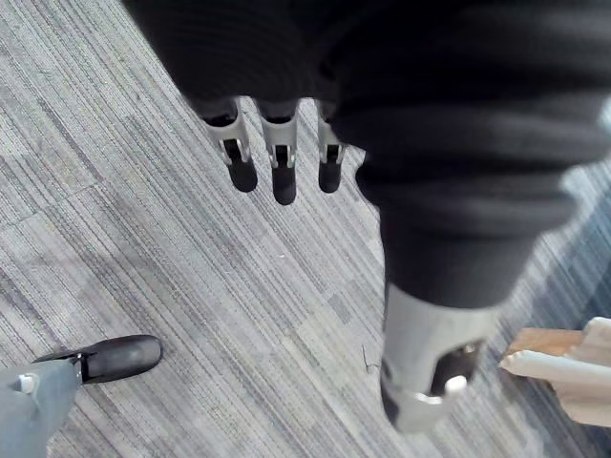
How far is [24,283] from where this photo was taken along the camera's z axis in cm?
46.2

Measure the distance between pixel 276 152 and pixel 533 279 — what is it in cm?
107.6

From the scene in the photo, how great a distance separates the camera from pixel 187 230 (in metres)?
0.571

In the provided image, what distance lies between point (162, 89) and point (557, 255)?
1.273 metres

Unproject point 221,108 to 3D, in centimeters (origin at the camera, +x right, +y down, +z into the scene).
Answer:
(-3.3, -4.6, 10.3)

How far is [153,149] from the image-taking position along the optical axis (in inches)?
22.41

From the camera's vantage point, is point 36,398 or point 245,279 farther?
point 245,279

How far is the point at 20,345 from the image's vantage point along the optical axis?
17.64 inches

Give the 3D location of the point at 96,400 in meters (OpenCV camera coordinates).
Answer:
(-0.362, 0.270, 0.477)

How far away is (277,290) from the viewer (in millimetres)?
623

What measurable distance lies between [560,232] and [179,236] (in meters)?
1.238

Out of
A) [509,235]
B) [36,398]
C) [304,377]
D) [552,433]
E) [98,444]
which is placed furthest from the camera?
[552,433]

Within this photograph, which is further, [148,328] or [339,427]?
[339,427]

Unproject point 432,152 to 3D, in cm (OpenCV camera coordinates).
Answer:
(2.2, -1.6, 5.3)

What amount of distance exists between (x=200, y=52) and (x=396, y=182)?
56 mm

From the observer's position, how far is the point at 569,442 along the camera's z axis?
0.923 m

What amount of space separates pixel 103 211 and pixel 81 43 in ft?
1.096

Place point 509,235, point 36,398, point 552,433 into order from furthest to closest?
point 552,433 > point 36,398 > point 509,235

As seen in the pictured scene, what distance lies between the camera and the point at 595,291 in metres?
1.060

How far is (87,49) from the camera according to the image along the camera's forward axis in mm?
550

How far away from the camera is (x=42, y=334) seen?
461mm

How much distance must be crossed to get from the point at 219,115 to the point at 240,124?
0.048ft

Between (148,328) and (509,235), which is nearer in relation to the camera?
(509,235)
